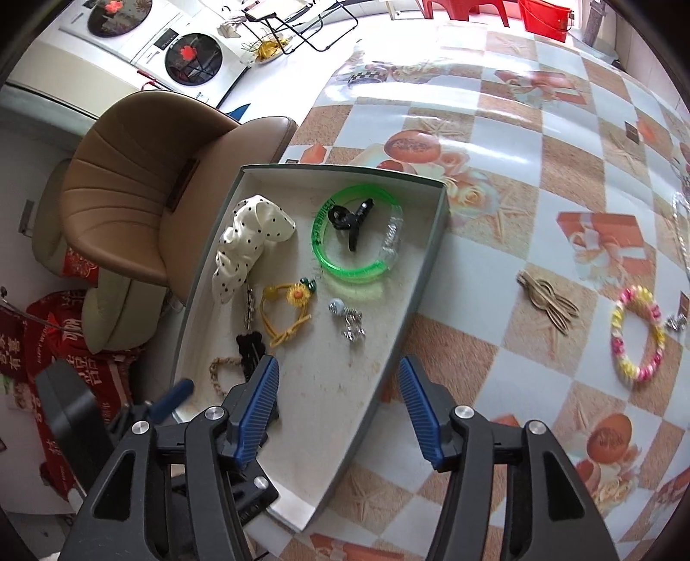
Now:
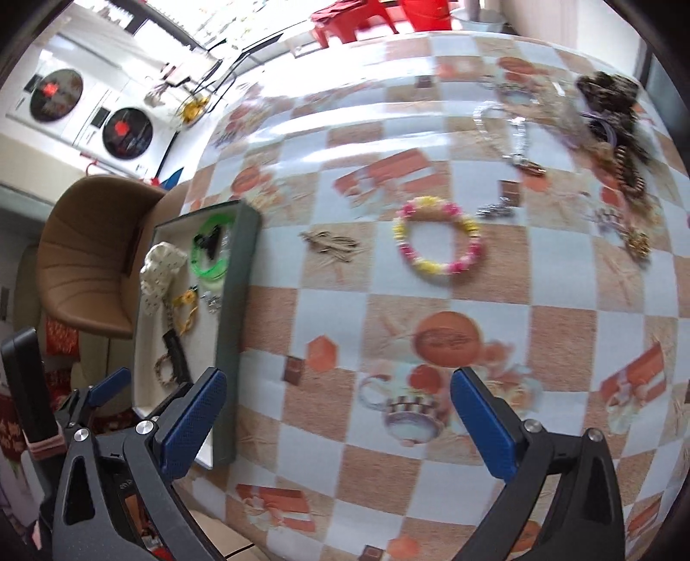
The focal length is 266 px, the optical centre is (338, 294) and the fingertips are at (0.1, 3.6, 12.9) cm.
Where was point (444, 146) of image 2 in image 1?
[653, 229]
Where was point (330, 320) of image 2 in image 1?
[527, 400]
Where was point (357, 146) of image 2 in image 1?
[579, 178]
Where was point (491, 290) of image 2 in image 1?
[650, 400]
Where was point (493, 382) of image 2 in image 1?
[618, 478]
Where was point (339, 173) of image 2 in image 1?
[563, 204]
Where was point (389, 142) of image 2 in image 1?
[610, 193]
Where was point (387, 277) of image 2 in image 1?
[592, 366]
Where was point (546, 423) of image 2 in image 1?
out of view
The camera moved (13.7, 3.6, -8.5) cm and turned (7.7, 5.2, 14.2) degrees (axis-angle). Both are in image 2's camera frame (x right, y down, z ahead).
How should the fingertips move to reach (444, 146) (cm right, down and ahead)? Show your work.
Same point in image 1: (653, 229)
Lens distortion: too large to triangulate
Depth ≈ 20.8 cm
Right of the camera ≈ 10.0 cm
Down from the camera ≈ -13.9 cm
Offset = (right, down, depth) - fingertips = (10.0, -13.9, 20.8) - (0.1, 3.6, 12.9) = (9.9, -17.5, 7.9) cm
Would the fingertips close on that exact spot? no
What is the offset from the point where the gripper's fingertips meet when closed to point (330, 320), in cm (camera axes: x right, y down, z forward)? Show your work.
Same point in image 1: (527, 400)
Lens distortion: too large to triangulate
Depth ≈ 22.4 cm
Right of the camera = (x - centre x) · depth / focal length = (330 - 338) · 22.4 / 266 = -0.7 cm
Down from the camera = (y - centre y) · depth / focal length = (320 - 294) · 22.4 / 266 = 2.2 cm
Offset = (right, down, depth) - fingertips = (-0.7, 2.2, 22.4) - (0.1, 3.6, 12.9) = (-0.8, -1.4, 9.5) cm
Would the fingertips close on that exact spot? no
